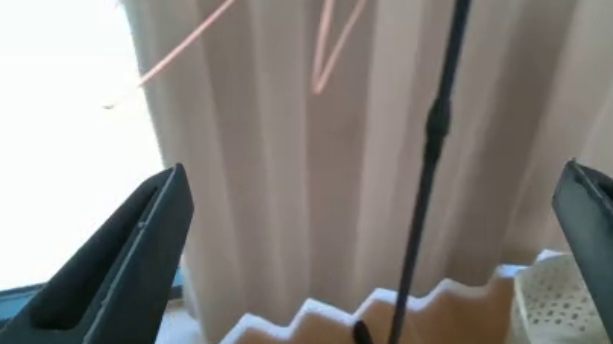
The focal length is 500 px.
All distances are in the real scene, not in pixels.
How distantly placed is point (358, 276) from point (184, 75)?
69.0 centimetres

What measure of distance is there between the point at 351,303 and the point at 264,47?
2.498ft

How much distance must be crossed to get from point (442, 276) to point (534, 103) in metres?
0.577

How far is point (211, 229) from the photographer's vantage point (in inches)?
41.34

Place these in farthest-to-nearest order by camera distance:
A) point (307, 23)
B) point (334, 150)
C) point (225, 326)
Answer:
1. point (225, 326)
2. point (334, 150)
3. point (307, 23)

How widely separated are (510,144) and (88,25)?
911 mm

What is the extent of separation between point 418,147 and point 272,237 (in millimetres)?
373

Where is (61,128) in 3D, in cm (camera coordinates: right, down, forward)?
(-52.6, -9.4, 111.6)

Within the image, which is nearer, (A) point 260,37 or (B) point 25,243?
(A) point 260,37

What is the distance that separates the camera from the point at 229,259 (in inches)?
45.22

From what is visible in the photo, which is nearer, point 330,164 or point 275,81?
point 275,81

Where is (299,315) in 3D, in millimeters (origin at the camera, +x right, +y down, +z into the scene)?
(-16, 404, 1378)

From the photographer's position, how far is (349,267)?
121.8 centimetres

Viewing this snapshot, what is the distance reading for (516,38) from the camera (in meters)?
0.938

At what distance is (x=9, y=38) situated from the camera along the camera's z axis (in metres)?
0.980

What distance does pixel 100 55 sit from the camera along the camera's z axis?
1.033m

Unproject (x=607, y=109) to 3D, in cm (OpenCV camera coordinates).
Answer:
(70.1, -14.6, 110.9)

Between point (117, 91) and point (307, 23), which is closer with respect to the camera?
point (307, 23)

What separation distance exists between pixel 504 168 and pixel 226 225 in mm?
654

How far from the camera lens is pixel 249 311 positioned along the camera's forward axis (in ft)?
4.292

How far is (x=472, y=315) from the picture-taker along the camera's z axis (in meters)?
1.374

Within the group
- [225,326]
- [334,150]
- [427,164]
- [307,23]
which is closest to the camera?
[427,164]

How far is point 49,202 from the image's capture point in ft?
4.030
